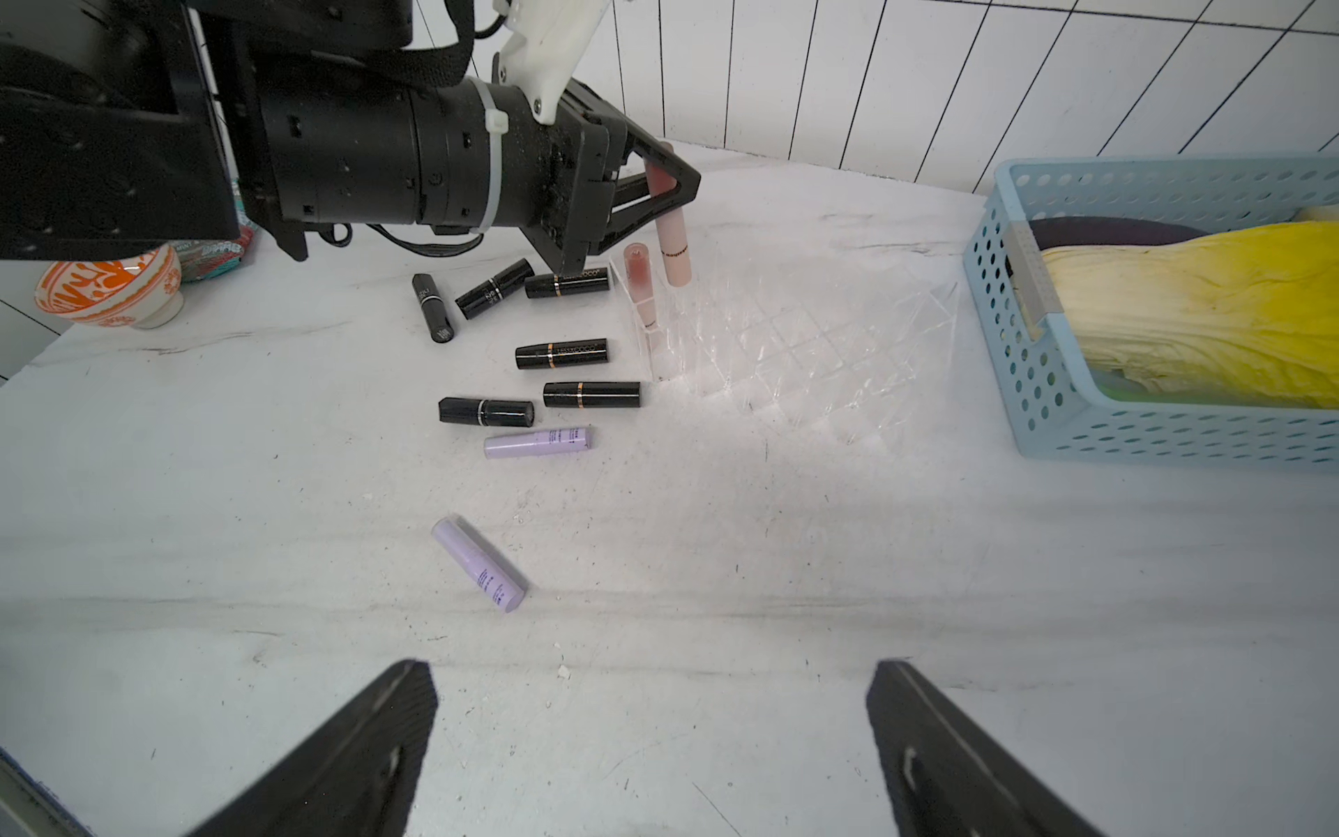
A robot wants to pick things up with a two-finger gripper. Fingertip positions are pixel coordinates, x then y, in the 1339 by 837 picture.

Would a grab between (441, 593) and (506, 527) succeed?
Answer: Yes

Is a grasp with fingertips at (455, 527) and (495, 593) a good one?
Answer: No

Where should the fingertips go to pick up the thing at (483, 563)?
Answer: [[458, 589], [500, 543]]

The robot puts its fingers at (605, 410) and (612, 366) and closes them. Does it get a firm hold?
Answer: No

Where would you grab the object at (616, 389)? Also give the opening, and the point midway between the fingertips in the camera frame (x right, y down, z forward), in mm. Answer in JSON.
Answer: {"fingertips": [[604, 425], [613, 379]], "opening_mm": 41, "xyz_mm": [-34, -13, 389]}

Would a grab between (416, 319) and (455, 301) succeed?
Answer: Yes

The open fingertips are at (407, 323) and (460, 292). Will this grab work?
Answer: Yes

